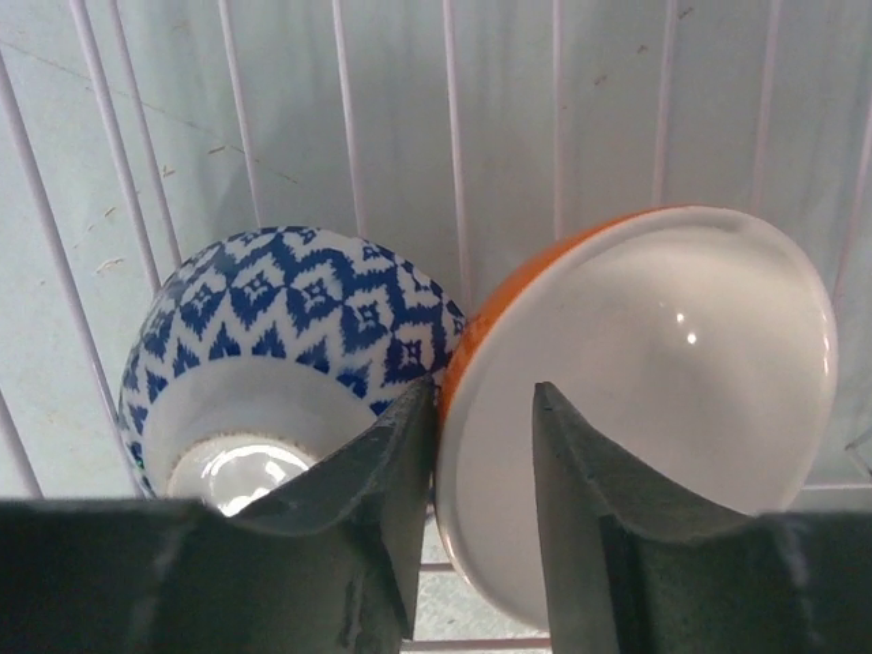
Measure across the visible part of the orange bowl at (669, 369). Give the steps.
Physical span ≈ 11.1 cm
Edge pixels: (438, 494), (827, 295)
Span in pixels = √((827 − 438)² + (494 − 295)²) = 437 px
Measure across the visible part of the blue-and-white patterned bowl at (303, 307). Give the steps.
Physical span ≈ 9.6 cm
Edge pixels: (122, 447), (405, 259)
Span in pixels = √((405 − 122)² + (447 − 259)²) = 340 px
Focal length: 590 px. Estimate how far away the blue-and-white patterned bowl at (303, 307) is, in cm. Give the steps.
Distance = focal length × physical span ÷ span in pixels = 590 × 9.6 ÷ 340 = 16.7 cm
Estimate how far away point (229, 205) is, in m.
0.204
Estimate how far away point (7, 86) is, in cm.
19.0
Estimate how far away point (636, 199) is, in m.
0.203
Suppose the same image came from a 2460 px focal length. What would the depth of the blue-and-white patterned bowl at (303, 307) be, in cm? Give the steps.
Distance = focal length × physical span ÷ span in pixels = 2460 × 9.6 ÷ 340 = 69.5 cm
